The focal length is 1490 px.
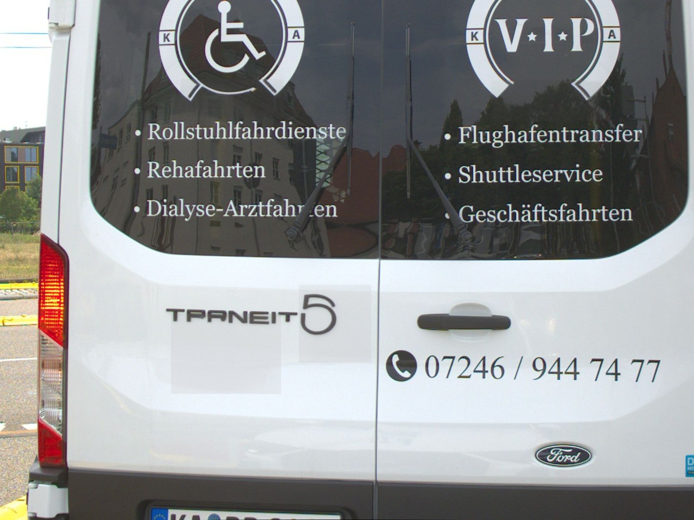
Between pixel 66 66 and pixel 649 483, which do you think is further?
pixel 66 66

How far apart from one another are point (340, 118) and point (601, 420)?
3.33 feet

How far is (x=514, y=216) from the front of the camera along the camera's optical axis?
3.86 m

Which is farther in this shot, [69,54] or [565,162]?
[69,54]

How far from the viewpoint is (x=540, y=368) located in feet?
12.5

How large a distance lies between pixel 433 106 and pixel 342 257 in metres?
0.46

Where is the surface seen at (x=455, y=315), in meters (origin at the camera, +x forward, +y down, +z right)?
(3.77, 0.14, 0.27)

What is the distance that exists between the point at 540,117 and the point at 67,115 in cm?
127

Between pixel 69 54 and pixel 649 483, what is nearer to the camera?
pixel 649 483

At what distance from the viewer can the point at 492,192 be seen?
149 inches

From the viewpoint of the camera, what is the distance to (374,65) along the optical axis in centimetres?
385

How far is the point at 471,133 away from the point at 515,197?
20cm

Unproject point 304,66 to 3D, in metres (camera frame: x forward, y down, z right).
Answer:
(3.89, -0.50, -0.11)

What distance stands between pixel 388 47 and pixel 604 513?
4.20ft

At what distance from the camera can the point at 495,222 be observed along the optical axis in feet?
12.7

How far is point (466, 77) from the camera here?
12.2 ft

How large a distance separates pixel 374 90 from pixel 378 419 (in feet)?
2.80

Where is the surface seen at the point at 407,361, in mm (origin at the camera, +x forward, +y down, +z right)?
(3783, 257, 154)

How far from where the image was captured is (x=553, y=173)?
377 centimetres

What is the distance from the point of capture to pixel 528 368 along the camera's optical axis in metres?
3.81

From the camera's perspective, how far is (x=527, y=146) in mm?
3792
